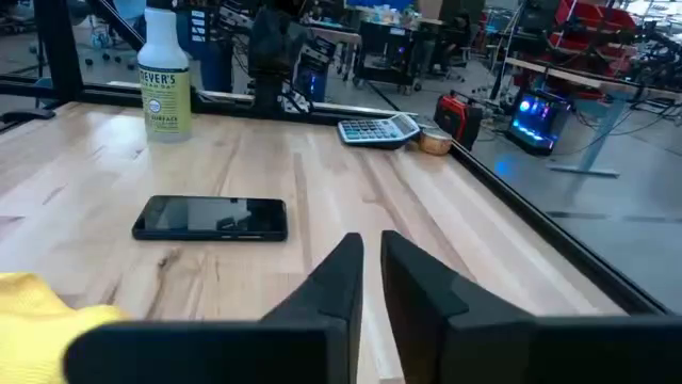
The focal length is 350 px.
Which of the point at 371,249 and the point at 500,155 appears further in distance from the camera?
the point at 500,155

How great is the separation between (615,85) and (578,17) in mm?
958

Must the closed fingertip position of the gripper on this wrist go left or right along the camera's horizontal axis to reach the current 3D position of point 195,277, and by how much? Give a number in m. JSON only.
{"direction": "left", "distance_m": 0.133}

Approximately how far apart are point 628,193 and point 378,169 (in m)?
2.919

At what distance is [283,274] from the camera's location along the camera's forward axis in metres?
0.313

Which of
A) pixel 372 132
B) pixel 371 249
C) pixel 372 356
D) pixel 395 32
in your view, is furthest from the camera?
pixel 395 32

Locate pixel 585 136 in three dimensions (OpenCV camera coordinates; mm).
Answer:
(2505, -581, 3470)

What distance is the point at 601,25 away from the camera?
125.42 inches

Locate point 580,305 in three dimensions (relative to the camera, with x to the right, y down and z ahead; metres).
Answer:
(0.235, 0.109, 0.332)

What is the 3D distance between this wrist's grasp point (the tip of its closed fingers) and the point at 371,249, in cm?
26.2

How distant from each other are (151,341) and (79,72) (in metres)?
0.783

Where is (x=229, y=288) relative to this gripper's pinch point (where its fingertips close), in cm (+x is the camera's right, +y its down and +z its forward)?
(-10.2, 6.1, 18.0)

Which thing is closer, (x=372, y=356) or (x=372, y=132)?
(x=372, y=356)

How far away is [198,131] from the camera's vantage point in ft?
1.938

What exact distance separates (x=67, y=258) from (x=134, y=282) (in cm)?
6.7

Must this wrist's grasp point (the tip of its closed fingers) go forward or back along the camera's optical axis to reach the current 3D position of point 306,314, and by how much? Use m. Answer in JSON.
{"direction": "back", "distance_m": 0.050}

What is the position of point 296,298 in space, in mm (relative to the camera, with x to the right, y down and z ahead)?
(-8, 20, 65)

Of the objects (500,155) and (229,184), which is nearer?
(229,184)

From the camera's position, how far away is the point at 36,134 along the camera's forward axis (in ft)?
1.570

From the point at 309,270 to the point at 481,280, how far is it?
0.567 ft

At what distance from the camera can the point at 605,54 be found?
3.168m

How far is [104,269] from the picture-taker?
0.286m

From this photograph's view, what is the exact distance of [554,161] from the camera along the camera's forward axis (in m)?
2.979

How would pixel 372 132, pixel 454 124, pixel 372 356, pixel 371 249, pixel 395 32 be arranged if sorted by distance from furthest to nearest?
pixel 395 32
pixel 454 124
pixel 372 132
pixel 371 249
pixel 372 356

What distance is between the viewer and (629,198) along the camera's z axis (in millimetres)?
2491

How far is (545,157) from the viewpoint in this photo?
3.077 m

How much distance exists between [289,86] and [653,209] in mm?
2878
